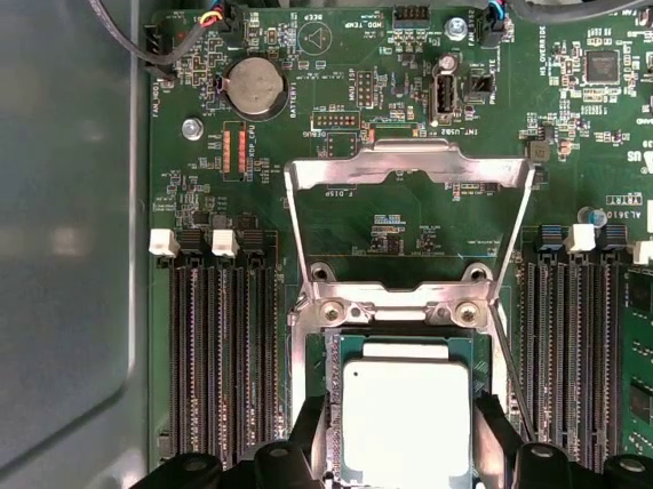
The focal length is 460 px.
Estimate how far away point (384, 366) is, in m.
0.151
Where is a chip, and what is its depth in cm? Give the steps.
Pixel: (600, 63)
Edge pixels: (586, 67), (618, 67)
Span in pixels = 618 - 586 = 32 px
Physical span ≈ 1.1 cm
Depth = focal length × physical span / span in pixels = 460 × 1.1 / 32 = 15.8 cm
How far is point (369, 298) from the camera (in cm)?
15.3
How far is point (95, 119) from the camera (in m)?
0.138
